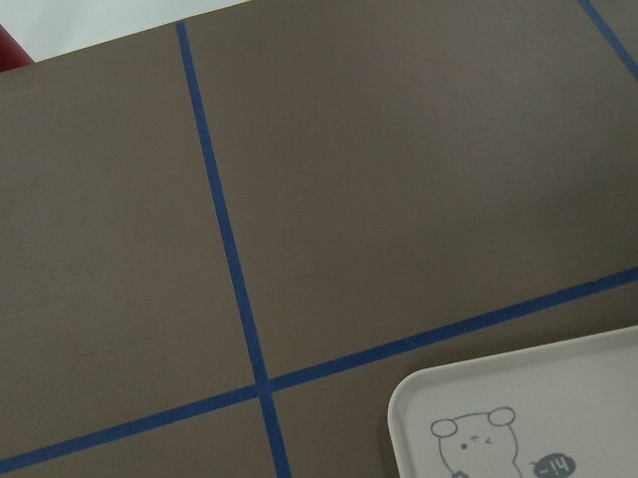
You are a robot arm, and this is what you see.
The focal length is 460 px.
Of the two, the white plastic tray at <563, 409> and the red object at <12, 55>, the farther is the red object.
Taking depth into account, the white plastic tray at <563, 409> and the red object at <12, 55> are 68.9 cm apart.
